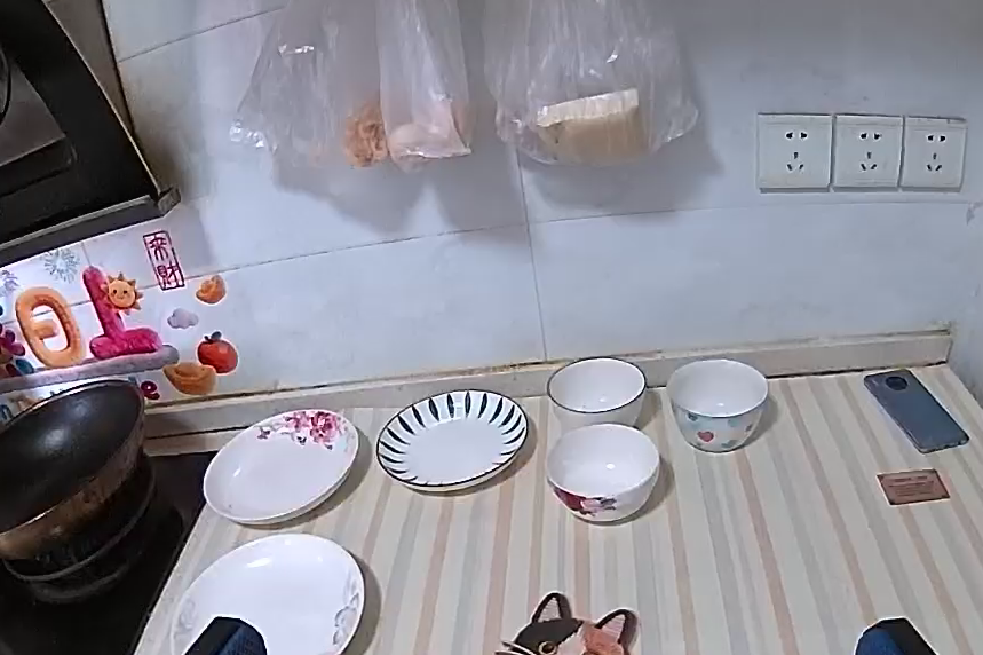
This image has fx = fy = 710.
Starting from the middle of the photo, should the arm slide right or left to avoid the small brown card at [905, 488]?
Answer:
left
The small brown card at [905, 488] should sit in the middle of the final image. Adding canvas is not allowed, only trimming: which side, right or left?
Answer:
left
